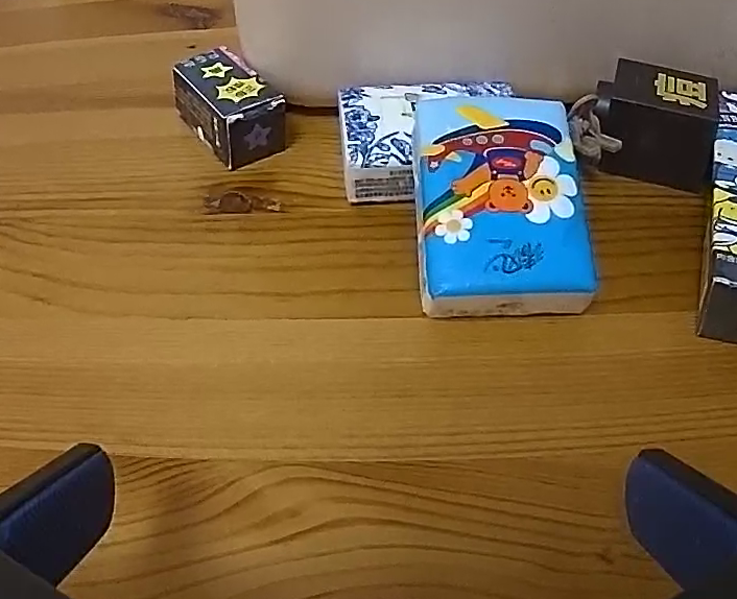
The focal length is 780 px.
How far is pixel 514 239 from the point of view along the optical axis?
21.2 centimetres

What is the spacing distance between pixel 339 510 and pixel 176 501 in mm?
41

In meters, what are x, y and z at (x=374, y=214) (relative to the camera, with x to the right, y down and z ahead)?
(0.002, -0.028, 0.260)

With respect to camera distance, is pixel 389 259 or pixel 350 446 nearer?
pixel 350 446

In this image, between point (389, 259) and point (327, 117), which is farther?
point (327, 117)

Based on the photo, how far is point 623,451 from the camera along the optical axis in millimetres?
192

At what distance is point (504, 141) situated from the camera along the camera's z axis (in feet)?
0.738

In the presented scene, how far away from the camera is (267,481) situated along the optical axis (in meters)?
0.189

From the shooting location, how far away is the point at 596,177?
27.2 centimetres

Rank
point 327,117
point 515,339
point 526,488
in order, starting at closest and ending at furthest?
point 526,488 → point 515,339 → point 327,117

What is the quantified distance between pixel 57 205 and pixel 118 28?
147 millimetres

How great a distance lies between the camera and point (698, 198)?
263 mm

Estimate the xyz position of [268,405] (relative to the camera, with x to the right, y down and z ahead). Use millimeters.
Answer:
(-27, 28, 206)

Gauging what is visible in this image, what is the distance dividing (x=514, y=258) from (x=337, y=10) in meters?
0.114

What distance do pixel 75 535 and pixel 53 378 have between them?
0.324 feet

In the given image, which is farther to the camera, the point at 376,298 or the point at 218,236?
the point at 218,236

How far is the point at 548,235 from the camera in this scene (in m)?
0.213

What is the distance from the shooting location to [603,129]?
261 millimetres

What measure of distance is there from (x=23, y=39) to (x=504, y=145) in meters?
0.288

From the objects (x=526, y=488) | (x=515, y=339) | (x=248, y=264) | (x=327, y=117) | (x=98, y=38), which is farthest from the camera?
(x=98, y=38)

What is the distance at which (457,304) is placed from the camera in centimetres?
21.5

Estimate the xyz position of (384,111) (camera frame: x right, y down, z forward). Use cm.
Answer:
(0.6, -6.5, 26.2)

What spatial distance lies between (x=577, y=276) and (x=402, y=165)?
0.071 meters
